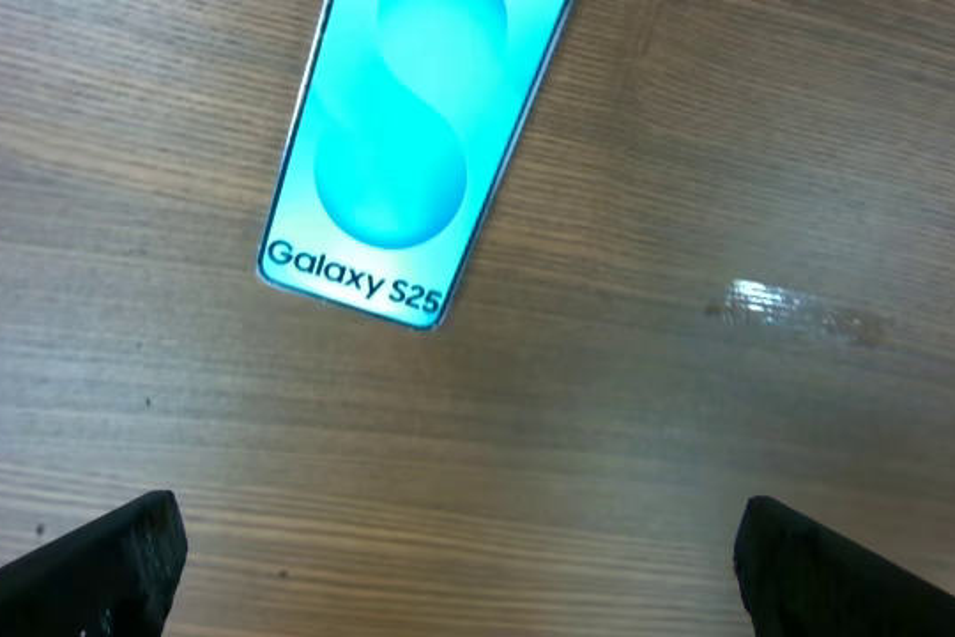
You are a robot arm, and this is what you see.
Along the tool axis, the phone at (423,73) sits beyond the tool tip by 4.9 in.
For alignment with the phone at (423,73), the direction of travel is left.
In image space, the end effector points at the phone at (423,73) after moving up.
